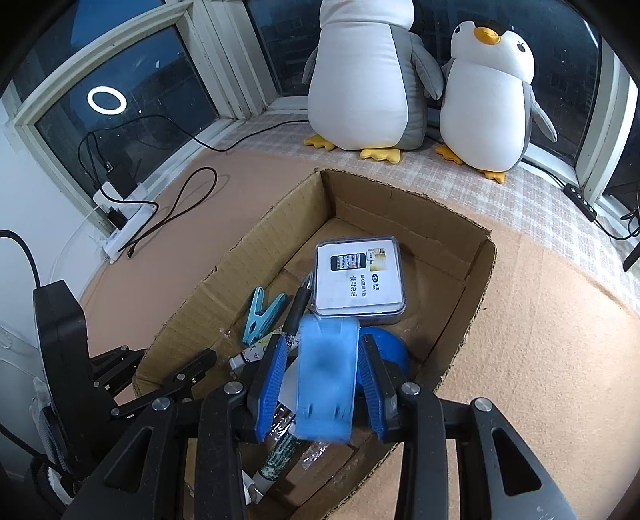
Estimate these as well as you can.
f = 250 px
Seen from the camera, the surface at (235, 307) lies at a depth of 0.216 meters.
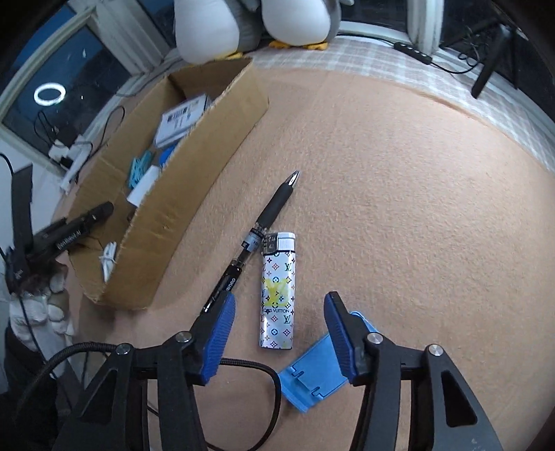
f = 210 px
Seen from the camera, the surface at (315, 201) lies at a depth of 0.164 meters.
